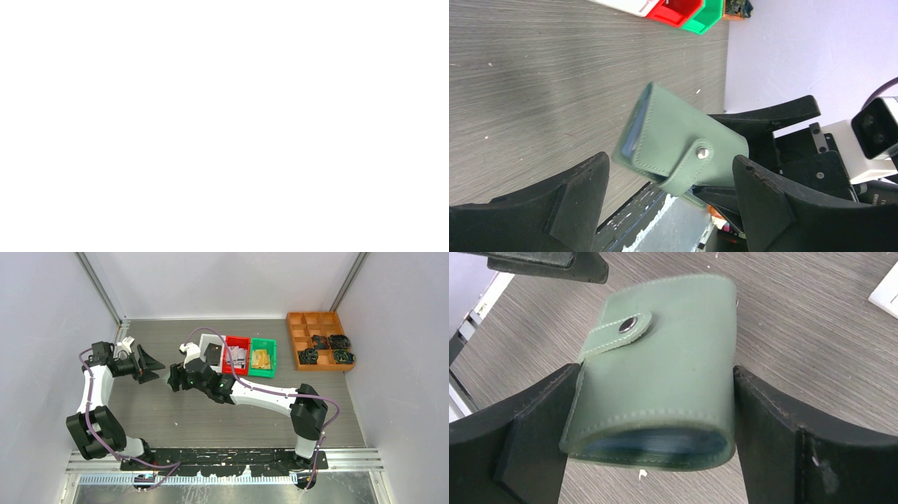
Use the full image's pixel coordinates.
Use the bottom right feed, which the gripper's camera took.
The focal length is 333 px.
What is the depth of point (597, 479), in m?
0.354
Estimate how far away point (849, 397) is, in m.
0.287
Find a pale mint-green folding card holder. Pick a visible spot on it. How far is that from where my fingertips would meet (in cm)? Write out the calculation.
Where the fingertips would meet: pixel (651, 373), depth ≈ 14.9 cm
Pale mint-green folding card holder: pixel (667, 350), depth ≈ 12.2 cm
Ahead = object depth − fingertip depth = 12.2 − 14.9 = -2.7 cm
Right of the fingertips ≈ 0.6 cm
Down from the fingertips ≈ -1.1 cm
Total distance = √(ahead² + right² + down²) = √((-2.7)² + 0.6² + (-1.1)²) = 3.0 cm
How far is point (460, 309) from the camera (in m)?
0.549
